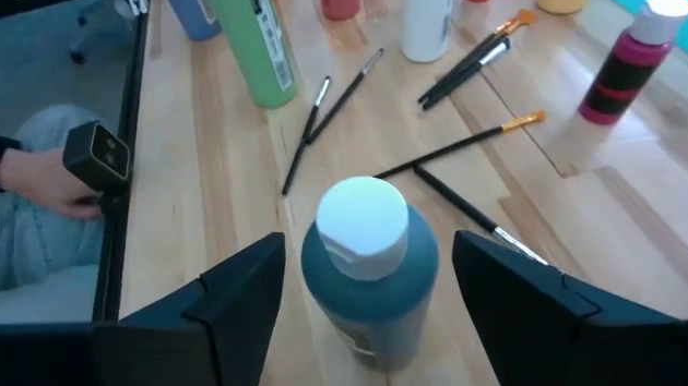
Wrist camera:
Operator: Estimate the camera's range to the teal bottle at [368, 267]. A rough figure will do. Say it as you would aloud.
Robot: Ten centimetres.
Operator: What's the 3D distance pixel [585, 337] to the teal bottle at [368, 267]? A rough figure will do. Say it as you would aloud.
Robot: Five centimetres.
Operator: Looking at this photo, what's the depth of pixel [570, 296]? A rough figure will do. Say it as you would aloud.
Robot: Seven centimetres.
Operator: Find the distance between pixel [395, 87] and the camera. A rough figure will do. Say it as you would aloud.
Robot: Thirty-six centimetres.
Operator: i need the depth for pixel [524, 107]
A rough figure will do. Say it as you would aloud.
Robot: Thirty-three centimetres.
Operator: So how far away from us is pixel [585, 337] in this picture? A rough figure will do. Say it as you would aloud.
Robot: Six centimetres.
